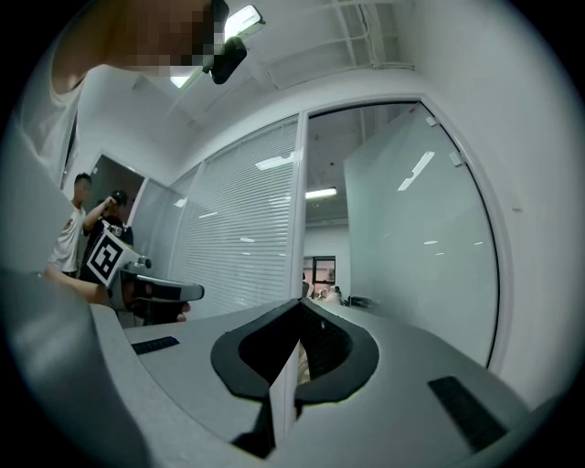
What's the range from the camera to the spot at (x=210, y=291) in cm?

Around 73.0 centimetres

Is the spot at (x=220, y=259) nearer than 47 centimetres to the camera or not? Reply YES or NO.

NO

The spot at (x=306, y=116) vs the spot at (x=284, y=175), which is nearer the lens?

The spot at (x=284, y=175)

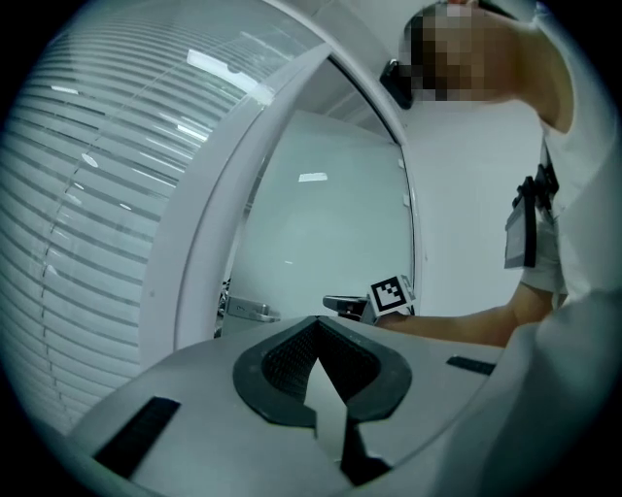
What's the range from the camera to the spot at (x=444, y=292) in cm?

Around 72.9 centimetres

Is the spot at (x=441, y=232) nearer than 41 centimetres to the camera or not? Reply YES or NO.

NO

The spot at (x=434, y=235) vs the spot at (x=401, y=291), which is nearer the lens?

The spot at (x=401, y=291)

